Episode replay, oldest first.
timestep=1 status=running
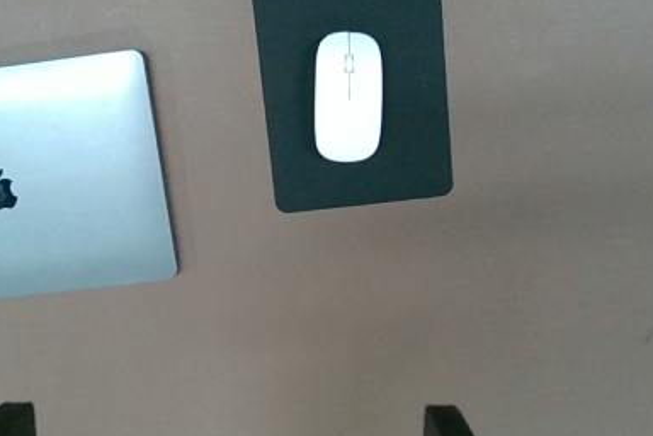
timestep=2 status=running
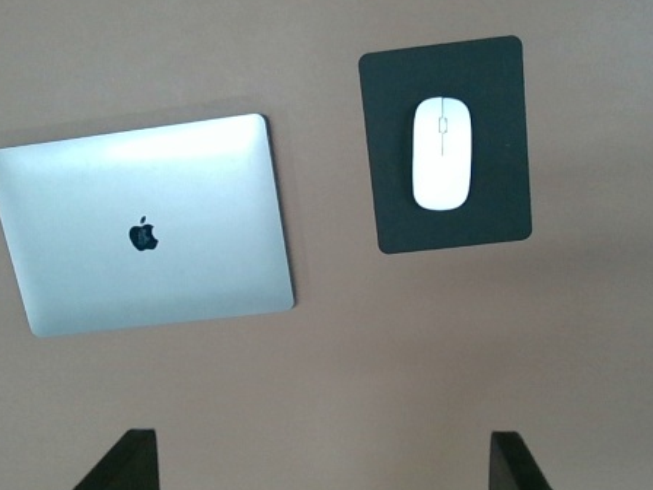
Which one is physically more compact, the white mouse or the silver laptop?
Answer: The white mouse.
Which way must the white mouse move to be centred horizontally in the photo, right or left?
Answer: Left.
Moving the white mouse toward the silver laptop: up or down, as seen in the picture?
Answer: Down.
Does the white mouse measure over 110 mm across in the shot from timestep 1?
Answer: No.
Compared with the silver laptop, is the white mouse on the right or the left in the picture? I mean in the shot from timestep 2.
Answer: Right.
